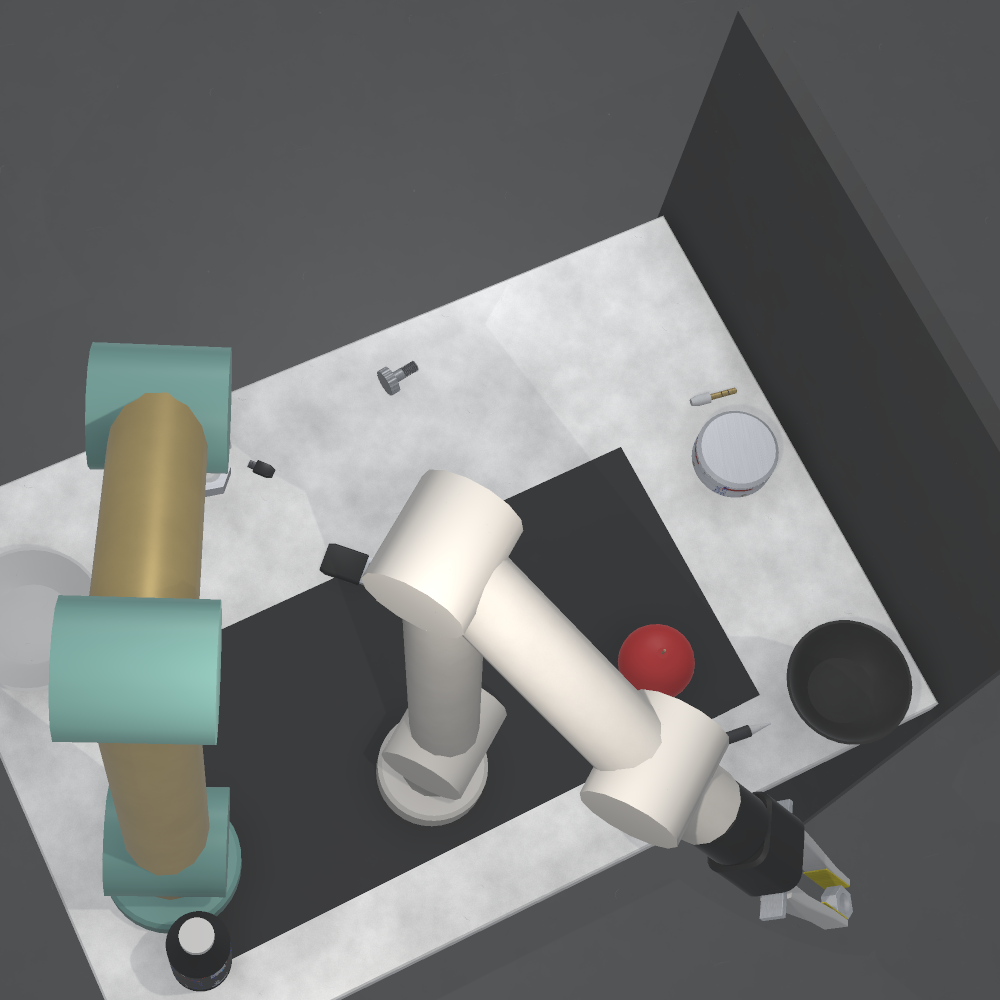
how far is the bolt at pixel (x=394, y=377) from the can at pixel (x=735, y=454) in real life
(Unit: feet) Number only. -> 1.2
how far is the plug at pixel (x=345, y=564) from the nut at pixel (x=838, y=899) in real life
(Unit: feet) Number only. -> 2.0
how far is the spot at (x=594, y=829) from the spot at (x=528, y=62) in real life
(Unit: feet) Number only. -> 4.8
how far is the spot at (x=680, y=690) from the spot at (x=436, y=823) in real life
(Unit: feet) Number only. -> 0.9
